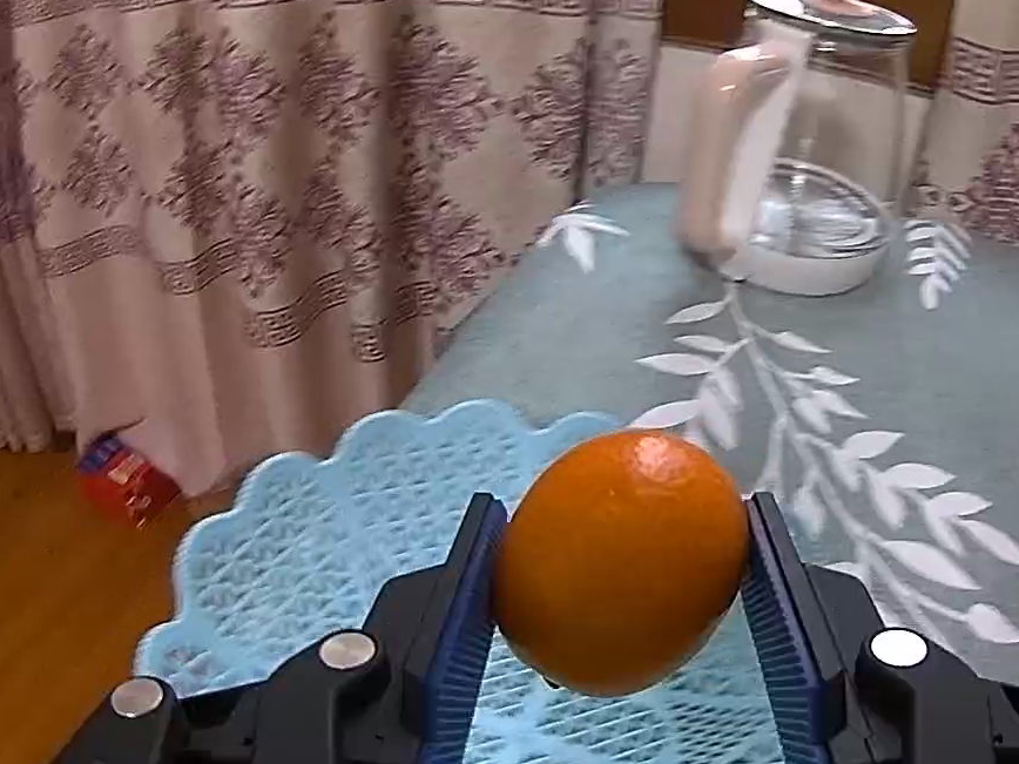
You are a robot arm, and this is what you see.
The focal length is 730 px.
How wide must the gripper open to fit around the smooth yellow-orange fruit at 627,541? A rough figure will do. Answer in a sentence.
A grasp on the smooth yellow-orange fruit at 627,541 requires a jaw opening of about 0.03 meters.

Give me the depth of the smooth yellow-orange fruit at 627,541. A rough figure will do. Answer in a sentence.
The z-distance from the camera to the smooth yellow-orange fruit at 627,541 is 0.10 meters.

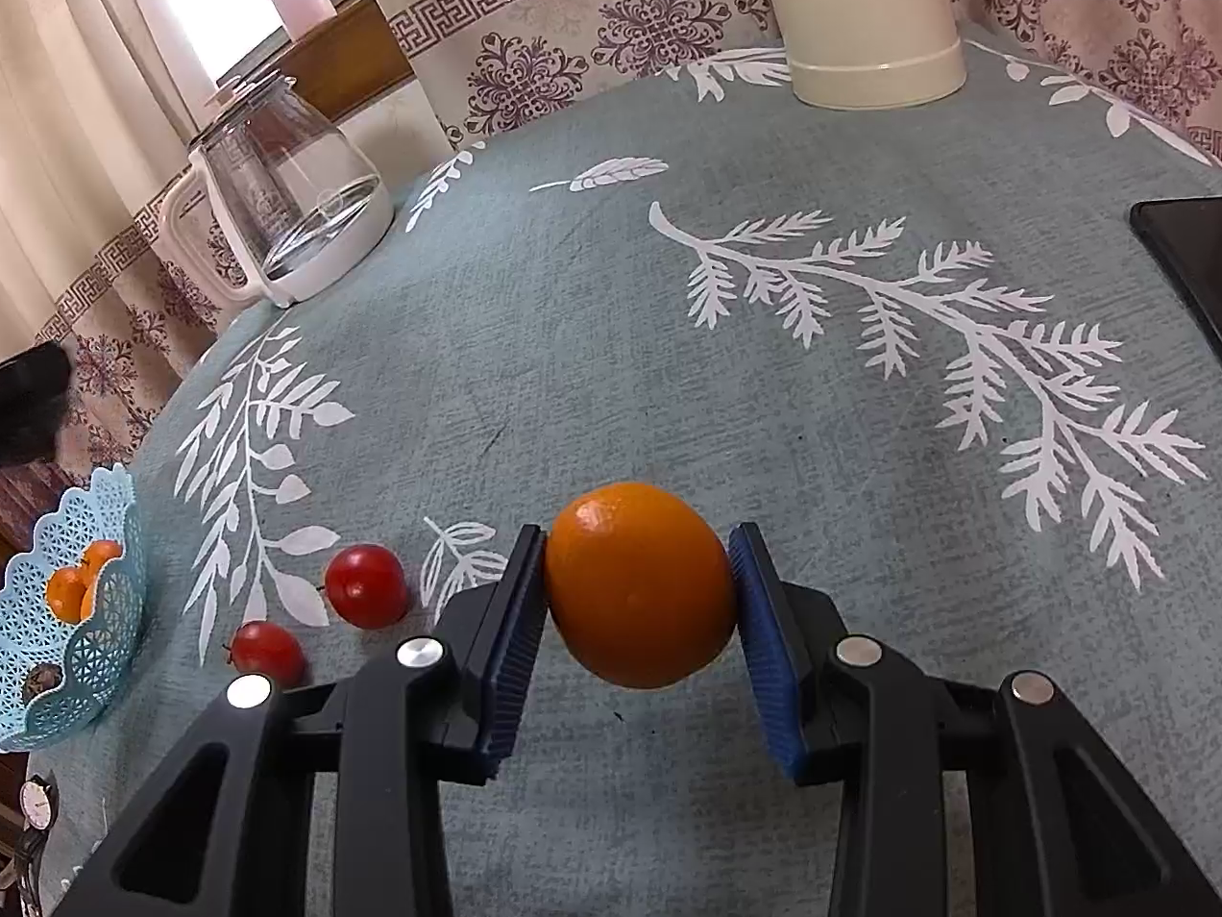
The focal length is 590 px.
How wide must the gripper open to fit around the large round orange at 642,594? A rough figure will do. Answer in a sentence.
A grasp on the large round orange at 642,594 requires a jaw opening of about 0.03 meters.

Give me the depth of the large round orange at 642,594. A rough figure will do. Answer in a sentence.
The z-distance from the camera to the large round orange at 642,594 is 0.10 meters.

